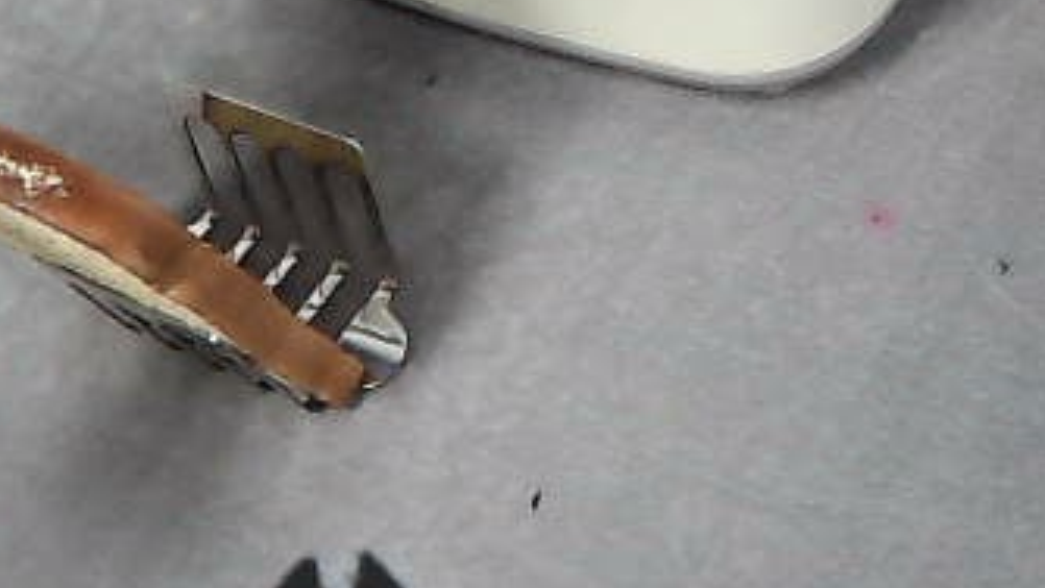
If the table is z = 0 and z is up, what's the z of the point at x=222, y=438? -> Approx. 0.0 centimetres.
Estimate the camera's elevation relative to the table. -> Approx. 38.2 centimetres.
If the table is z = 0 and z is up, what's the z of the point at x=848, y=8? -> Approx. 3.9 centimetres.
